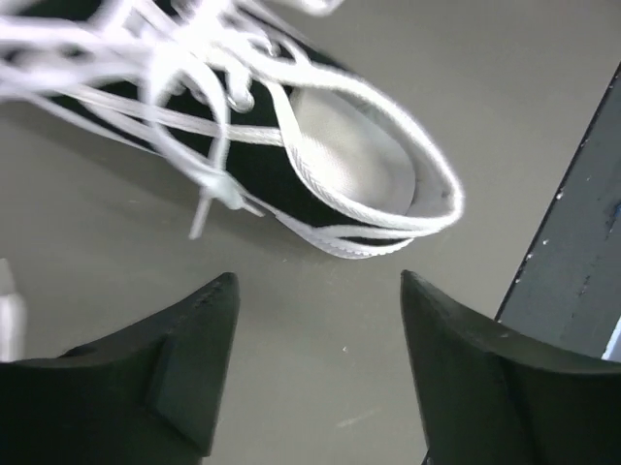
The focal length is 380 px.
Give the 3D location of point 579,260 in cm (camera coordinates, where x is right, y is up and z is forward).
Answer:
(21.8, -2.2, 30.9)

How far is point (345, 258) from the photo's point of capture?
0.243 metres

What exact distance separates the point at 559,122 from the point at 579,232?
91 mm

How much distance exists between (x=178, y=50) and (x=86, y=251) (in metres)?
0.119

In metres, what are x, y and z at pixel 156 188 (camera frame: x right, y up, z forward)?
(-0.086, 0.024, 0.204)

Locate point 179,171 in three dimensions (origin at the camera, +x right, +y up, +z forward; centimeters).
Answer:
(-7.5, 3.4, 20.7)

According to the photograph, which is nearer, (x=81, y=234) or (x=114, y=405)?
(x=114, y=405)

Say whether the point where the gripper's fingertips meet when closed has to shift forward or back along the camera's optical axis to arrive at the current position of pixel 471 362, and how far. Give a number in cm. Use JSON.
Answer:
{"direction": "back", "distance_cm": 7.1}

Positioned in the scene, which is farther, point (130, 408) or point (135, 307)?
point (135, 307)

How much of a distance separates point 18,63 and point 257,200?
107 millimetres

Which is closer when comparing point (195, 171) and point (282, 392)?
point (195, 171)

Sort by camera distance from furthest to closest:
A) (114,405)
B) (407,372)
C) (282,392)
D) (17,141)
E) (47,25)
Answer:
(407,372), (282,392), (17,141), (47,25), (114,405)

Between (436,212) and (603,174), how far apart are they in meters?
0.235

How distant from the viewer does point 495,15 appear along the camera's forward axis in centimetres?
26.6

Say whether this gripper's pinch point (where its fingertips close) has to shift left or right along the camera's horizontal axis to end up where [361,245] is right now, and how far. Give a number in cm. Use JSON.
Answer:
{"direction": "right", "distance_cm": 1.9}

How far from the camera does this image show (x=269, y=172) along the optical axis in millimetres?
150

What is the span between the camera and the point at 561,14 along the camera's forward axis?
28.5 centimetres

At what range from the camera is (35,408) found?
0.049 m

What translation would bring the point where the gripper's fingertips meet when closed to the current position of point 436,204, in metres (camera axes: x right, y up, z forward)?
(0.054, 0.032, 0.023)

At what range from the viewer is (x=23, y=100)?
0.182 meters

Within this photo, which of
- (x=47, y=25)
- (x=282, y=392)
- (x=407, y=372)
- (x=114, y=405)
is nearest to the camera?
(x=114, y=405)

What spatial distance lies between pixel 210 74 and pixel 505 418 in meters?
0.134

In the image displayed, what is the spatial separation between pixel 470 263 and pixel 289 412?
163 millimetres

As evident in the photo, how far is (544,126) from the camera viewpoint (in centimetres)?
28.9

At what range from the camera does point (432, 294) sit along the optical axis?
0.121 m

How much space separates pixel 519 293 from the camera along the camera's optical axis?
0.292 meters

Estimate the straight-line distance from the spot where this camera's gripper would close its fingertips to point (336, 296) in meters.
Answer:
0.097
